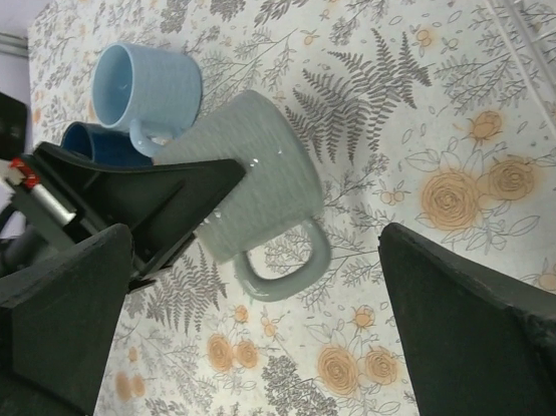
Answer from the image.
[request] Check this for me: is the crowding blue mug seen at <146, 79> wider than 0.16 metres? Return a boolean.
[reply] False
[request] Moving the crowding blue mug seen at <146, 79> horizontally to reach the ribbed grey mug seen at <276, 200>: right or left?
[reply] Right.
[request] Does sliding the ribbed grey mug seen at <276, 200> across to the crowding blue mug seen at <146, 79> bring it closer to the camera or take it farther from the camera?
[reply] Farther.
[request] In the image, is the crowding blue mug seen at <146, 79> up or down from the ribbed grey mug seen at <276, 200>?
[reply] Up.
